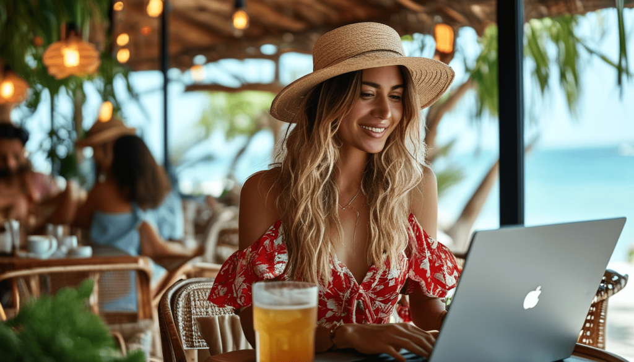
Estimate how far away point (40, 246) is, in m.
2.865
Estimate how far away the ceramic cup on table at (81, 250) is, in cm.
291.0
